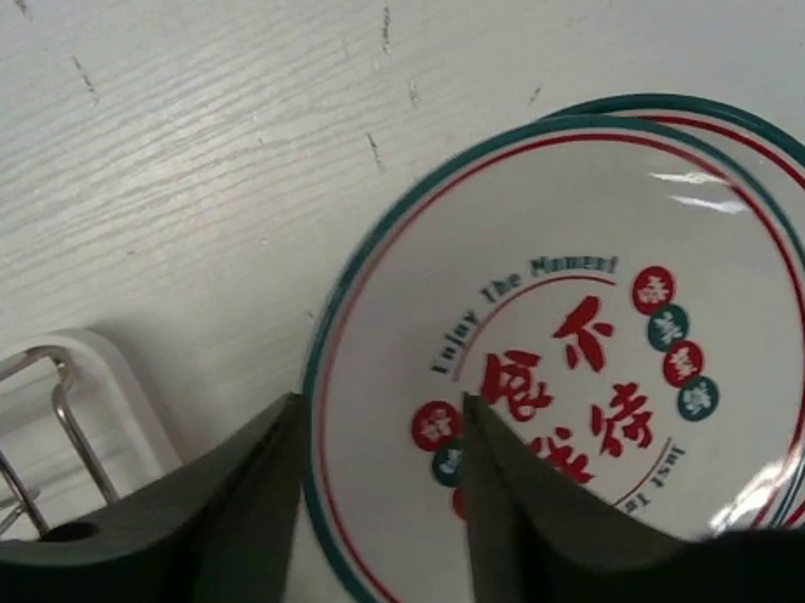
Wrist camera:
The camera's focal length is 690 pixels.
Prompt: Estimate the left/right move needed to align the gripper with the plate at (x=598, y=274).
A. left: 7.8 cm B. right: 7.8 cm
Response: B. right: 7.8 cm

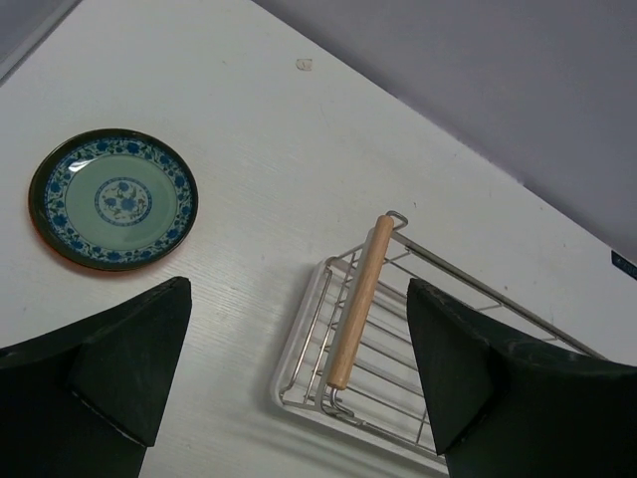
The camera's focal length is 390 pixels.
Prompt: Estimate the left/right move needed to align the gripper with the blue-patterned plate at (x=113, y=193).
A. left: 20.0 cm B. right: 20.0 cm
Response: A. left: 20.0 cm

